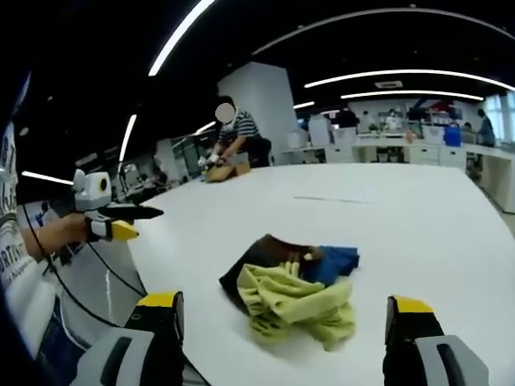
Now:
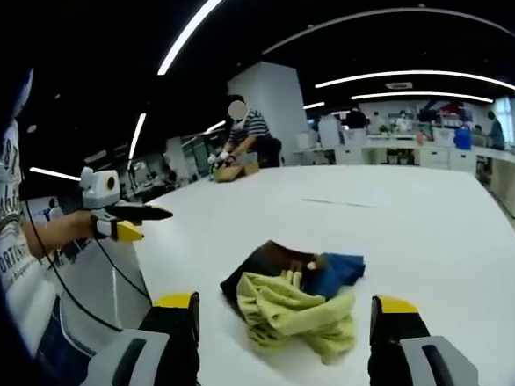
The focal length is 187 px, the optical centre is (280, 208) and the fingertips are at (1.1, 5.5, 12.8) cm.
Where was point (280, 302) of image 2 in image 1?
[281, 290]
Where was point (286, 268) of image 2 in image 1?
[284, 260]
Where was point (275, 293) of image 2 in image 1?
[276, 282]
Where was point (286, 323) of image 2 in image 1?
[289, 309]
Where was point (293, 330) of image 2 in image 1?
[296, 317]
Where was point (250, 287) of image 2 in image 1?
[251, 278]
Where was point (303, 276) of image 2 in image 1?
[301, 266]
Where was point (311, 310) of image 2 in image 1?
[311, 297]
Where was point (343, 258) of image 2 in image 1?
[338, 250]
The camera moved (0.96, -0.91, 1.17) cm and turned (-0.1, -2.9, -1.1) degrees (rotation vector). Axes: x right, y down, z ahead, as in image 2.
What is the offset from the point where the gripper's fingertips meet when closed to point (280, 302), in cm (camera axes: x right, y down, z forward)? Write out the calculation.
Match in image 1: (281, 290)
Lens distortion: too large to triangulate
Estimated depth ≈ 18.8 cm
Right of the camera ≈ 0.0 cm
Down from the camera ≈ 10.3 cm
From the fingertips = (right, down, depth) − fingertips = (0.0, 10.3, 18.8) − (1.1, 5.5, 12.8) = (-1.1, 4.8, 6.0) cm
Would the fingertips close on that exact spot? no
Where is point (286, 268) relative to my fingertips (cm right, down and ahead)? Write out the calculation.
Match in image 1: (284, 260)
Lens distortion: small
Without the rotation = (284, 260) rotated by (0.1, 2.9, 1.1) degrees = (292, 260)
Shift in y = 260 − 268 = -8 px, too small to triangulate
Estimated depth ≈ 25.1 cm
Right of the camera ≈ 0.8 cm
Down from the camera ≈ 8.3 cm
From the fingertips = (right, down, depth) − fingertips = (0.8, 8.3, 25.1) − (1.1, 5.5, 12.8) = (-0.3, 2.8, 12.3) cm
Would the fingertips close on that exact spot? no
